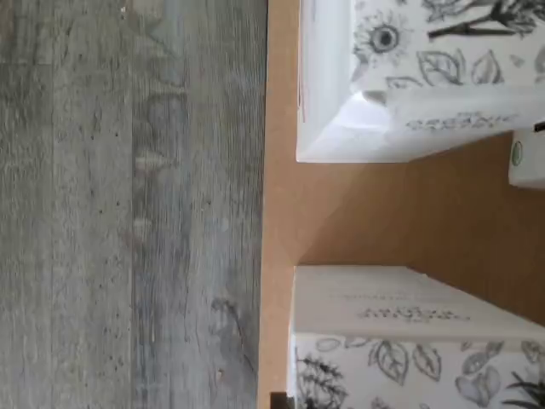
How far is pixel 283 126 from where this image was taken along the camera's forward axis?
1.002 ft

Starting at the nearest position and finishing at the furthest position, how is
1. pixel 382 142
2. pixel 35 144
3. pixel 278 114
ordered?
pixel 382 142, pixel 278 114, pixel 35 144

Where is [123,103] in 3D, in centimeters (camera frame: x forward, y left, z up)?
(36.9, 11.2, 7.9)

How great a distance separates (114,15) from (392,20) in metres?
0.30

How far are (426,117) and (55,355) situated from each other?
331mm

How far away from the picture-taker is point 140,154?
14.57 inches

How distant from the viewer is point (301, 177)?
306 mm

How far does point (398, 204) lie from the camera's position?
0.31m

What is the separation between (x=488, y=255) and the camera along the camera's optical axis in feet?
1.01

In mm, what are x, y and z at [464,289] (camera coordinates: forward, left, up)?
(307, -110, -45)

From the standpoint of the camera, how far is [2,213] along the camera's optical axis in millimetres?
364

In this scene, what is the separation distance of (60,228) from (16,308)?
0.06m

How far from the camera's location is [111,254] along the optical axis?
14.55 inches

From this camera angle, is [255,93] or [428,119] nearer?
[428,119]

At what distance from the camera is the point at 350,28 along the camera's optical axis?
4.87 inches

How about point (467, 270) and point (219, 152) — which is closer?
point (467, 270)

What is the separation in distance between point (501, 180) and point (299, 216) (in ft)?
0.40

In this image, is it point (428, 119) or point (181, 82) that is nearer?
point (428, 119)

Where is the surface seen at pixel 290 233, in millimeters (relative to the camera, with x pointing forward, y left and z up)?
(307, -7, -12)

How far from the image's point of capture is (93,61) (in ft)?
1.20

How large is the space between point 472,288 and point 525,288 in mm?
32

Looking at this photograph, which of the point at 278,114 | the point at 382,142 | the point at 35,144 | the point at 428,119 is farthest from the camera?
the point at 35,144

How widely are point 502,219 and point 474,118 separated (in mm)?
188
